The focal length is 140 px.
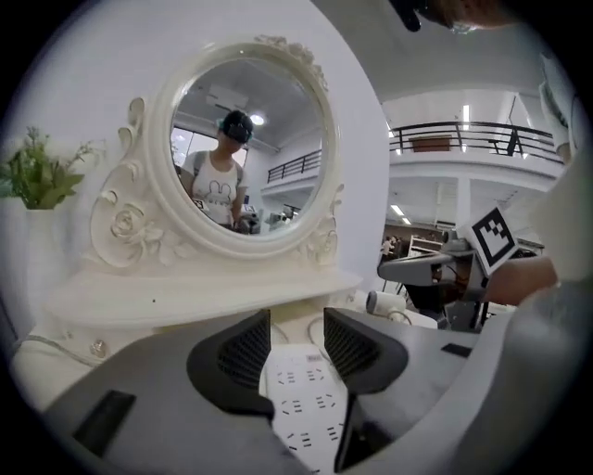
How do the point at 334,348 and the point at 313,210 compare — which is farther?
the point at 313,210

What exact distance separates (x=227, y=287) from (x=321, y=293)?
0.212 metres

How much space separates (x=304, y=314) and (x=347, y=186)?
0.512 meters

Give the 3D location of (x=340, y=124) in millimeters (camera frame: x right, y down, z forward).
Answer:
(175, -455, 458)

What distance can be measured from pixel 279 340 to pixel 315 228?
31.8 cm

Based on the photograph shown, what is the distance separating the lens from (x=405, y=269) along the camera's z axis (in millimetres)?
155

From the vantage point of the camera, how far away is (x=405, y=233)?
171.90 inches

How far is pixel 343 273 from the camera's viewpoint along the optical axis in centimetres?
51.1

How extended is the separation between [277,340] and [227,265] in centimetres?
19.0

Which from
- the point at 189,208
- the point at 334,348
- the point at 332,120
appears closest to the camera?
the point at 334,348

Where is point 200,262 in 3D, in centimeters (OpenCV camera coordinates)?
(-19.5, 4.9, 24.7)

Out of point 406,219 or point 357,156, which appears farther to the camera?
point 406,219

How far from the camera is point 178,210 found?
202 mm

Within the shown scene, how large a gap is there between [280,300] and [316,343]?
0.128 meters

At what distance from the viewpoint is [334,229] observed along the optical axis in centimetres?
51.1

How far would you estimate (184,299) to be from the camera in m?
0.171

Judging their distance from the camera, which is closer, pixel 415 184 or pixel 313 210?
pixel 313 210

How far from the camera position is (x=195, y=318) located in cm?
14.8

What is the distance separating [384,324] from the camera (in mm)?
69

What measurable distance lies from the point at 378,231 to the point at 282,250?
835mm

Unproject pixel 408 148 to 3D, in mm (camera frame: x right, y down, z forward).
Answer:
(2489, -1994, 2322)

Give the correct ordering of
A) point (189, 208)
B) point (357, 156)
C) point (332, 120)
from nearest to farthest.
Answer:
point (189, 208)
point (332, 120)
point (357, 156)

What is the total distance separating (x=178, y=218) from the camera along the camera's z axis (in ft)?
0.671
